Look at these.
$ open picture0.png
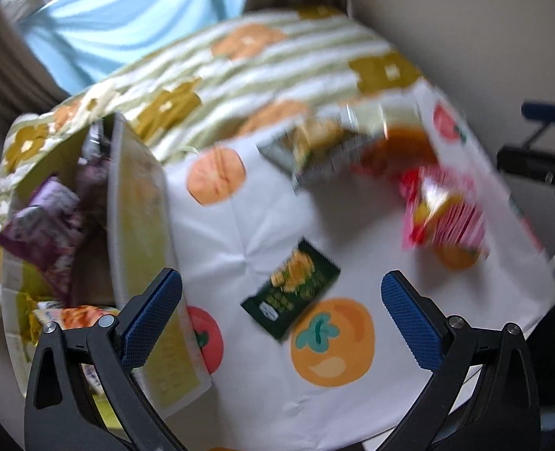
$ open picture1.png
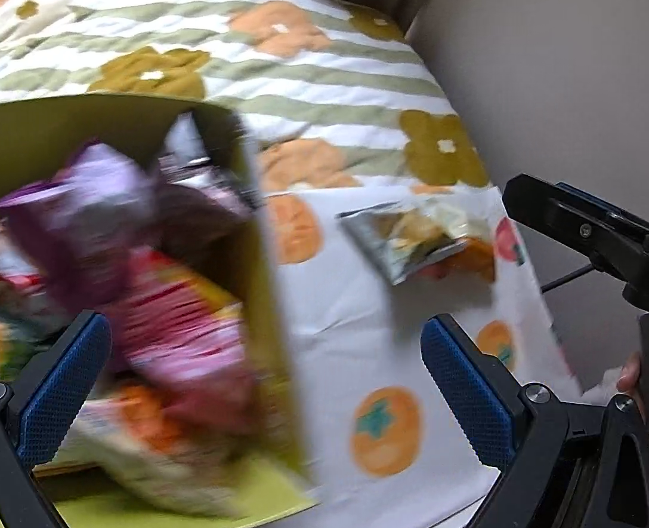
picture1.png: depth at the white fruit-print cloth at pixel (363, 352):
391 mm
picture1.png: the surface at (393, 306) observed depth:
430 mm
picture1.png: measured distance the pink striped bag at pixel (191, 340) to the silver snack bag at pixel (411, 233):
273 mm
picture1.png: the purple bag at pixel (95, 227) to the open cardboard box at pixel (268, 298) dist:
126 mm
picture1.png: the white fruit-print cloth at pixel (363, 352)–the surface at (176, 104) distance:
309 mm
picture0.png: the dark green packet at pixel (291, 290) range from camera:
244 mm
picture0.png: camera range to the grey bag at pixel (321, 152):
224 mm
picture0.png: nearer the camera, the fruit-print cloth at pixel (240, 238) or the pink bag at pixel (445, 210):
the pink bag
